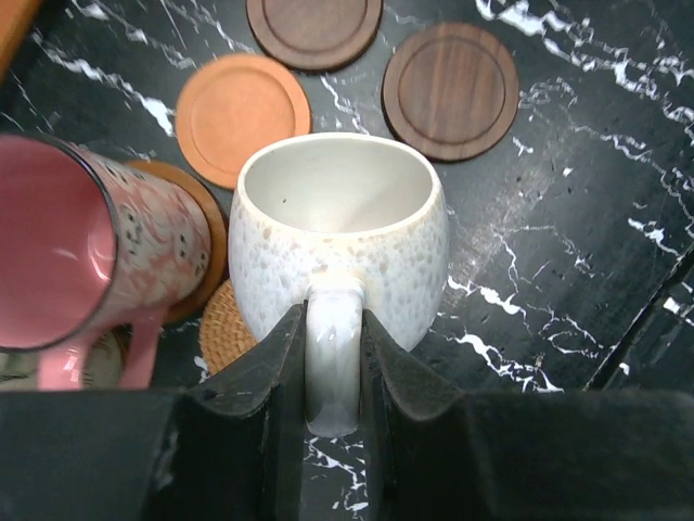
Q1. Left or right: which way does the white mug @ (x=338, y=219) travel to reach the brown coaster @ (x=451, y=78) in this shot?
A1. right

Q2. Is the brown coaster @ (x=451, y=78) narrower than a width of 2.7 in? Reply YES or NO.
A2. NO

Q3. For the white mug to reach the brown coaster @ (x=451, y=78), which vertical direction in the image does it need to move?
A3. up

